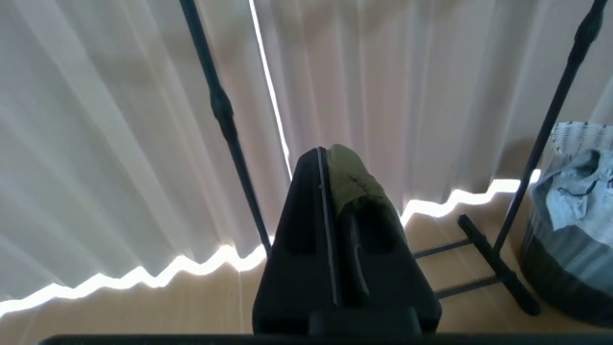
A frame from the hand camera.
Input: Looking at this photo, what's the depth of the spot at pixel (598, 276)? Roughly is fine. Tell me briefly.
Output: Depth: 78 cm.
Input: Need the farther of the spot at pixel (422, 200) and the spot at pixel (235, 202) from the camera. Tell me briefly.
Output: The spot at pixel (422, 200), by depth.
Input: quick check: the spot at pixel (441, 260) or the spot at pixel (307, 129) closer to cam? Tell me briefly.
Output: The spot at pixel (307, 129) is closer.
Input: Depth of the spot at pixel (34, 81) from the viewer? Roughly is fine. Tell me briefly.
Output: Its depth is about 72 cm.
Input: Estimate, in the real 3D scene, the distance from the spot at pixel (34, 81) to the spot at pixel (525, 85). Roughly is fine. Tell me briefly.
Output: Looks like 137 cm.
